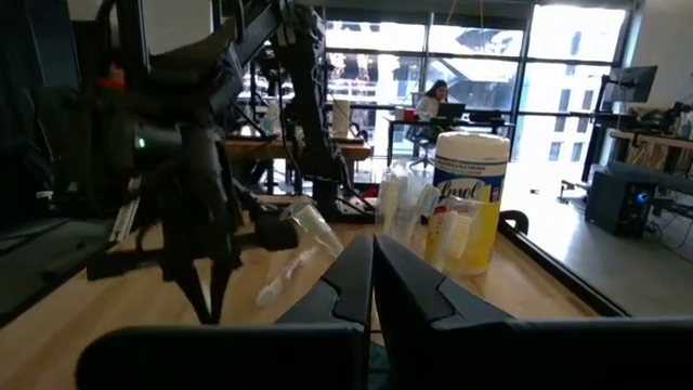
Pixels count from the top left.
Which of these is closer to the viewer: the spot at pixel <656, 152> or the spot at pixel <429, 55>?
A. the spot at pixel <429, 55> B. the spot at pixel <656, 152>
B

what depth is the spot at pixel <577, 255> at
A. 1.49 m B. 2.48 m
B

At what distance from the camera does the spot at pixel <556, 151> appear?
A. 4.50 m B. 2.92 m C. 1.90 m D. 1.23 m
A

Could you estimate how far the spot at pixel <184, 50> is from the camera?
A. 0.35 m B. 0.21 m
A

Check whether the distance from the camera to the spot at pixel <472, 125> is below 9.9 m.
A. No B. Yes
B

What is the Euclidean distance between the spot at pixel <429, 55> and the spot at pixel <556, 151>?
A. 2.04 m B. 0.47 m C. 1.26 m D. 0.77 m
A

